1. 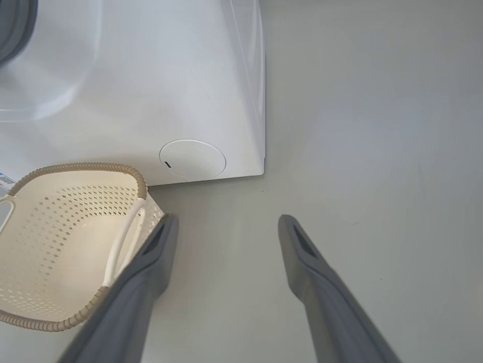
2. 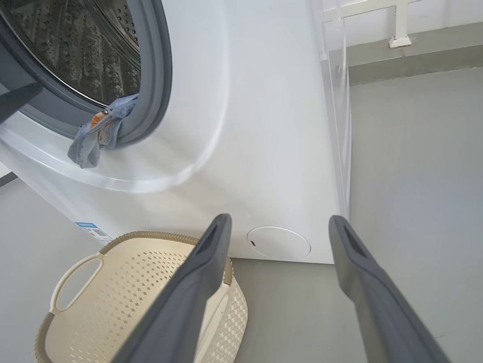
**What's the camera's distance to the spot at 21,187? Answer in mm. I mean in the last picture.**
approx. 1193 millimeters

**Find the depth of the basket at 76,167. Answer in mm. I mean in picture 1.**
approx. 378 millimeters

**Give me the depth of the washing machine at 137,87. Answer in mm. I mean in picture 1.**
approx. 273 millimeters

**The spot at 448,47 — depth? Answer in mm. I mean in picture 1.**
approx. 495 millimeters

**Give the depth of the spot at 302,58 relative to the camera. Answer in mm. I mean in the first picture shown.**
approx. 584 millimeters

